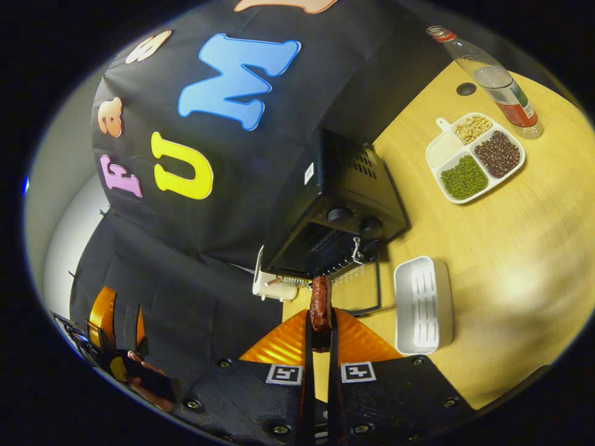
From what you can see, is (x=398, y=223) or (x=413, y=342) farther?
(x=398, y=223)

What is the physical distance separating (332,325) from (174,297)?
1322 millimetres

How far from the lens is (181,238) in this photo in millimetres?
955

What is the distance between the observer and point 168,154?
570 mm

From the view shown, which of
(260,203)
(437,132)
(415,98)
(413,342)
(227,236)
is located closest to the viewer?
(413,342)

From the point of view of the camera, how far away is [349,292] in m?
0.424

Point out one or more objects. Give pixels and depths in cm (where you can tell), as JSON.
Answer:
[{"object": "food", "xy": [320, 310], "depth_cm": 10.5}, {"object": "table", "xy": [539, 247]}, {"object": "bottle", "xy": [493, 80]}]

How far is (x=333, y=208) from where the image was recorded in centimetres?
28.1

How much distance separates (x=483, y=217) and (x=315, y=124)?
17.87 inches

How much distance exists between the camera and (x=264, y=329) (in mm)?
1157

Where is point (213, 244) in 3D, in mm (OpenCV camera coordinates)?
(-450, 126, 984)

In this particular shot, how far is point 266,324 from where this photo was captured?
113.3cm

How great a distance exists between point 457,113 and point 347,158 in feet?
0.827

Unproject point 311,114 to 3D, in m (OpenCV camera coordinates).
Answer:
(0.028, -0.319, 0.439)

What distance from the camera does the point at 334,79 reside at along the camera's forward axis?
0.344 meters

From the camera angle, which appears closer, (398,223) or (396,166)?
(398,223)

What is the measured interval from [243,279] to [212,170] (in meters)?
0.723

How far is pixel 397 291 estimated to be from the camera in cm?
24.1
